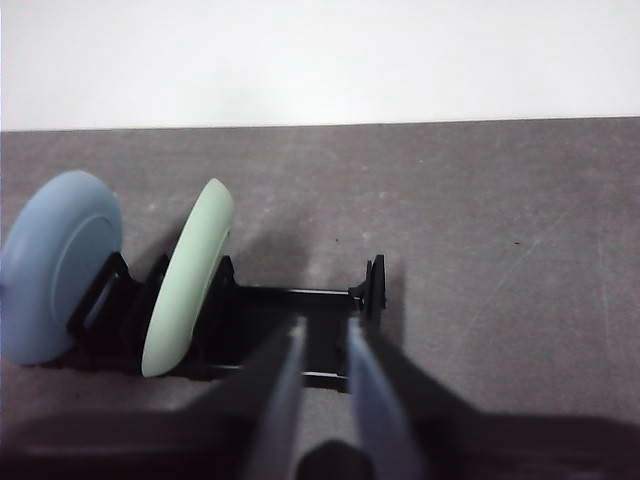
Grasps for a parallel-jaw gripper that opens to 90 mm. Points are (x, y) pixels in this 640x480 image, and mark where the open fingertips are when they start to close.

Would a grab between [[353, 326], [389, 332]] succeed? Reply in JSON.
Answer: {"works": true}

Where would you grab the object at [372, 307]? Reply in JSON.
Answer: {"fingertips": [[356, 299], [392, 301]]}

